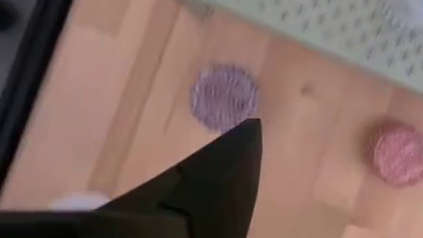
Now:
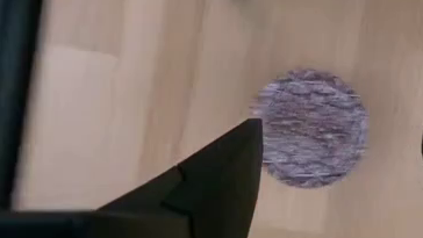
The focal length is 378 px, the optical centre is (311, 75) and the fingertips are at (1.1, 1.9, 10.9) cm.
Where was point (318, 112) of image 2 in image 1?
[233, 90]
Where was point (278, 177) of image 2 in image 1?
[204, 122]
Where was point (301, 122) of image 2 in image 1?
[222, 94]
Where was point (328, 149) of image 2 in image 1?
[234, 110]
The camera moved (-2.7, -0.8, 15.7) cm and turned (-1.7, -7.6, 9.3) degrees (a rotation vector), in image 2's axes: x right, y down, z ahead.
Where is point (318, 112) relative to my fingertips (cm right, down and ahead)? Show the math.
In image 1: (233, 90)
Lens distortion: small
Without the rotation = (233, 90) rotated by (1.7, 7.6, -9.3) degrees = (286, 87)
Shift in x = 286 - 318 = -32 px
Pixels from centre = 286 - 311 = -25 px
Depth = (focal length · move right - pixels from centre · move ahead) / shift = (378 · (-2.7) - (-25) · 15.7) / (-32) = (-1020.6 - (-392.5)) / (-32) = -628.1 / (-32) = 19.6 cm
Right of the camera = (x - centre x) · depth / focal length = (318 - 311) · 19.6 / 378 = 0.4 cm
Down from the camera = (y - centre y) · depth / focal length = (112 - 75) · 19.6 / 378 = 1.9 cm
Offset = (right, down, depth) - fingertips = (0.4, 1.9, 19.6) - (1.1, 1.9, 10.9) = (-0.7, 0.0, 8.7) cm
Would the fingertips close on that exact spot? no
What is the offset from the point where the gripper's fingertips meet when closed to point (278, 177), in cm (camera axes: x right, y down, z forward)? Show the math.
In image 1: (204, 122)
Lens distortion: small
Without the rotation = (204, 122) rotated by (1.7, 7.6, -9.3) degrees = (264, 122)
Shift in y = 122 - 177 = -55 px
Pixels from centre = 122 - 75 = 47 px
Depth = (focal length · move down - pixels from centre · move ahead) / shift = (378 · (-0.8) - 47 · 15.7) / (-55) = (-302.4 - 737.9) / (-55) = -1040.3 / (-55) = 18.9 cm
Right of the camera = (x - centre x) · depth / focal length = (278 - 311) · 18.9 / 378 = -1.6 cm
Down from the camera = (y - centre y) · depth / focal length = (177 - 75) · 18.9 / 378 = 5.1 cm
Offset = (right, down, depth) - fingertips = (-1.6, 5.1, 18.9) - (1.1, 1.9, 10.9) = (-2.7, 3.2, 8.0) cm
Would the fingertips close on that exact spot? no
